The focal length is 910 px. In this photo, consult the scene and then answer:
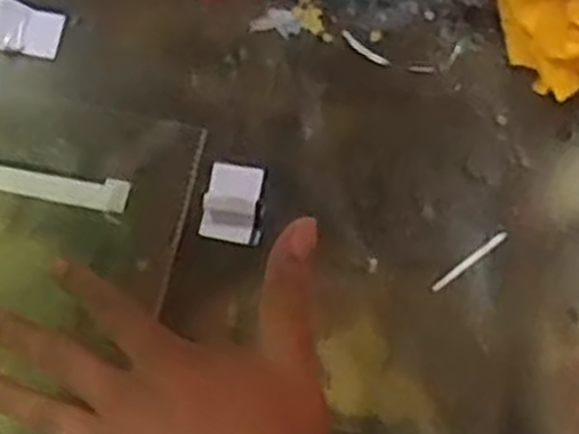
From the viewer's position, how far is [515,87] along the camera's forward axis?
490 millimetres

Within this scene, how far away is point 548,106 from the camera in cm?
48.7

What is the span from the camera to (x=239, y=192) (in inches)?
18.26

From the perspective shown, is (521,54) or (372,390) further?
(372,390)

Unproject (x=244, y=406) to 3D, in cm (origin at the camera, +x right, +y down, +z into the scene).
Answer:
(-2.0, 8.3, 40.0)

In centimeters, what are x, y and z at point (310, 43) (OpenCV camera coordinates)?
(1.1, -9.4, 49.4)

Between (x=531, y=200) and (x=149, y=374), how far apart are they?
213 mm

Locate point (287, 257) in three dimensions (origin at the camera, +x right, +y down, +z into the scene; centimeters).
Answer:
(-0.1, 1.9, 41.9)

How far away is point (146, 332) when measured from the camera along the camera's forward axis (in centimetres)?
41.9

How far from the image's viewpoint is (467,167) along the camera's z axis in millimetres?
475

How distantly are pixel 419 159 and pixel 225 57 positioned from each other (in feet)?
0.39

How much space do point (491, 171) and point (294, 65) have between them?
0.390ft

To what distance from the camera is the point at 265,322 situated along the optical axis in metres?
0.41

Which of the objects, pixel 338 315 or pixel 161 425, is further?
pixel 338 315

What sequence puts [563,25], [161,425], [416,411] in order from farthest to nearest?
[416,411], [563,25], [161,425]

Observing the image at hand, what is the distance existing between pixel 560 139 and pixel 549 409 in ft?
0.57

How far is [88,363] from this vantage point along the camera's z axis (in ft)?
1.36

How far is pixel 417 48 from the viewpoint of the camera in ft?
1.62

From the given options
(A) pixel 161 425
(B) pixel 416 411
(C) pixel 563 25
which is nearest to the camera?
(A) pixel 161 425

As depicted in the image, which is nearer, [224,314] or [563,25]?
[563,25]

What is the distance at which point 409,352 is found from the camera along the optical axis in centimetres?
56.9

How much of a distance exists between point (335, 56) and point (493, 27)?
0.284 ft

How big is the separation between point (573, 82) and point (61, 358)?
0.29m
